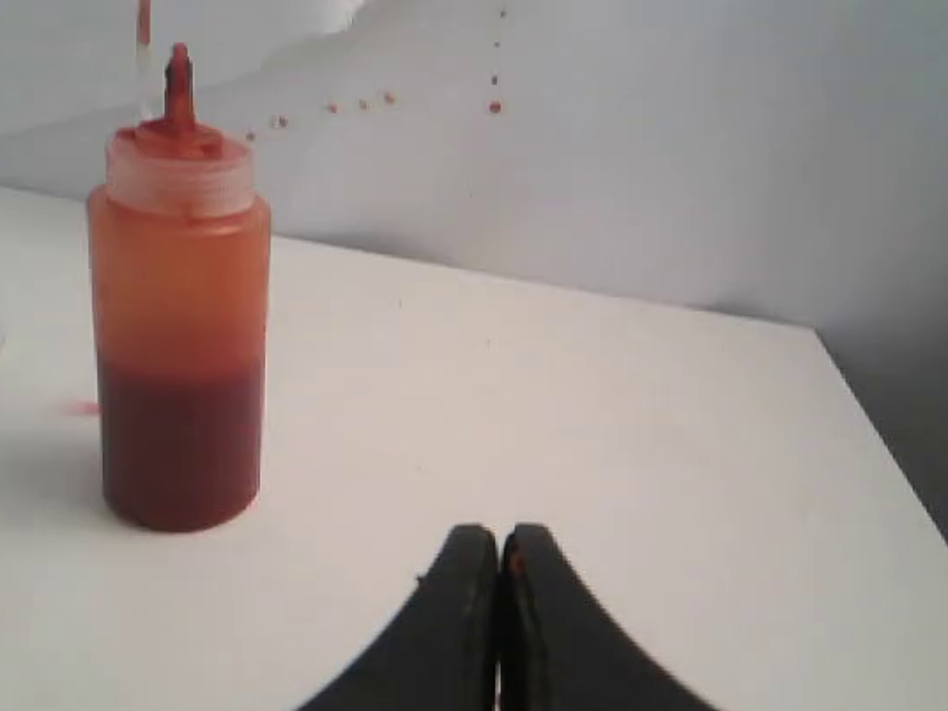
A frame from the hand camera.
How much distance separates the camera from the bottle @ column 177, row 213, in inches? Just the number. 12.9
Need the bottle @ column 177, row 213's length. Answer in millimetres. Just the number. 203
